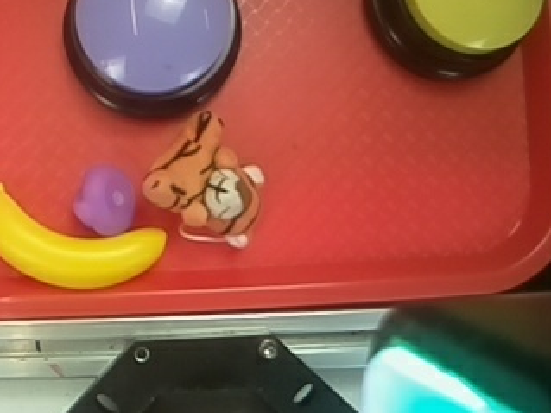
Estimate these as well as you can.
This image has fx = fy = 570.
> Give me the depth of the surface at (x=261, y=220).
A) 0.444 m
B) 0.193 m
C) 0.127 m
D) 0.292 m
D
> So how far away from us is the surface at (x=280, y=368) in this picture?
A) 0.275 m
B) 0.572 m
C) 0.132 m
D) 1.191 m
A
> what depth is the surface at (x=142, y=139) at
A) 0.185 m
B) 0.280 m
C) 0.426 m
B
